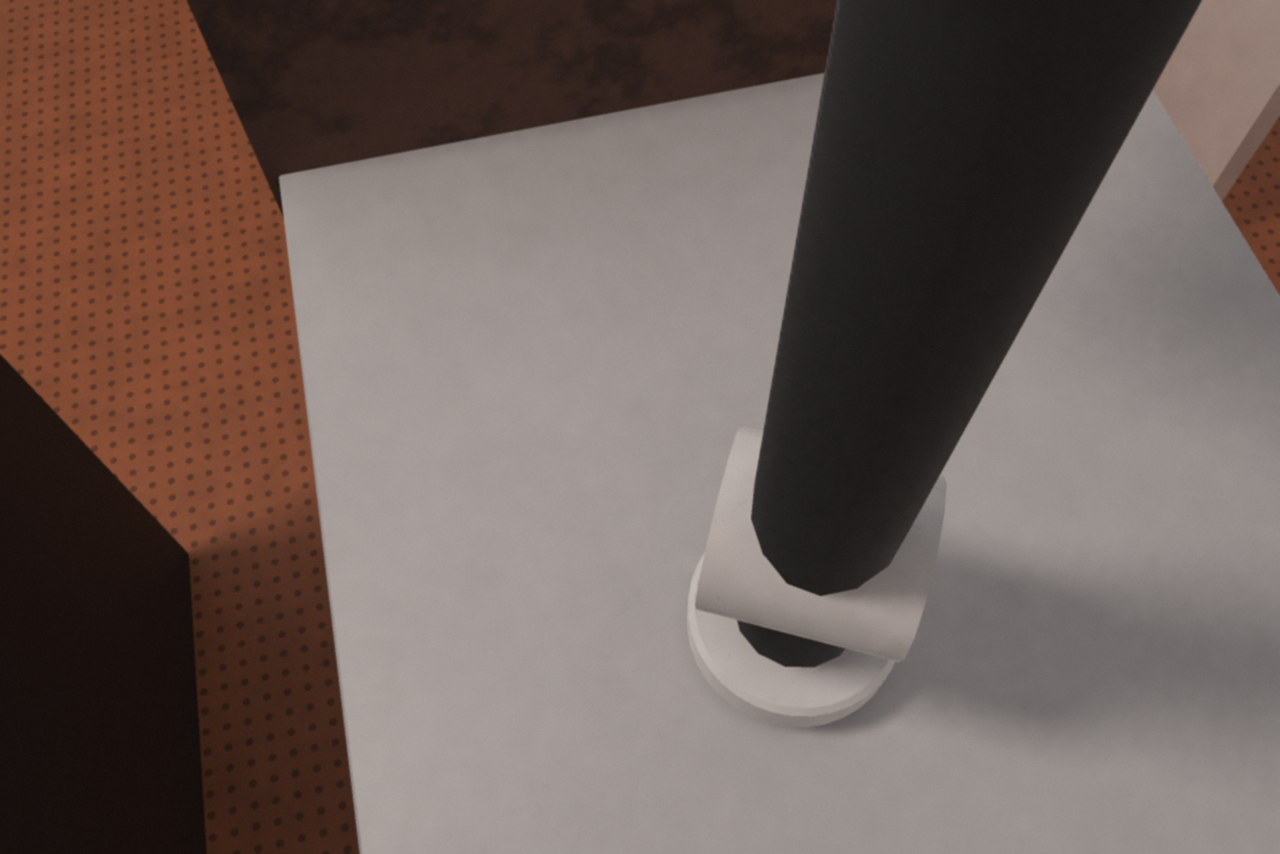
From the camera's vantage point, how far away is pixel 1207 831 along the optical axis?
675mm

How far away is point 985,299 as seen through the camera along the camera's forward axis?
0.317 m

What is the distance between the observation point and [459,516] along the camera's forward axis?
77.5 cm

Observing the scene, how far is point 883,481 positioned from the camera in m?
0.436

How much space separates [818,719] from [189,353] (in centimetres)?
123.3

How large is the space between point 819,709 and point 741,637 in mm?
62

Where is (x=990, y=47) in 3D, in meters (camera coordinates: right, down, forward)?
(0.071, -0.077, 0.232)

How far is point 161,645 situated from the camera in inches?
51.59

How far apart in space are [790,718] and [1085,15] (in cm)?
52.8

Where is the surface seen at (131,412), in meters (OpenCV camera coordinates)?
(-0.701, -0.020, 1.585)

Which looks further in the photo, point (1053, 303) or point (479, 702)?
point (1053, 303)

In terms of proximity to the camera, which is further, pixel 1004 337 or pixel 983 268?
pixel 1004 337

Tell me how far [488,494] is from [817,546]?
12.82 inches

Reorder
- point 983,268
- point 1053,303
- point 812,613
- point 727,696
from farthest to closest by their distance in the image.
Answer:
point 1053,303 > point 727,696 > point 812,613 > point 983,268

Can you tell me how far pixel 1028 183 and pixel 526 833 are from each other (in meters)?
0.530

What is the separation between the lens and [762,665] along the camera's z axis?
27.13 inches

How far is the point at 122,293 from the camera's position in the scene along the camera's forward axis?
5.511 ft

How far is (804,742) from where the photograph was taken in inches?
27.63

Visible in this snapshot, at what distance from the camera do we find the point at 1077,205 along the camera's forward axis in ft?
0.950

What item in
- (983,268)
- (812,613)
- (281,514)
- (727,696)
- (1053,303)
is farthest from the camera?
(281,514)

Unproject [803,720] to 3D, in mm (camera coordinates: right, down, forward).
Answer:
(98, 176, 687)

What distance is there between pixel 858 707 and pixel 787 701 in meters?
0.053
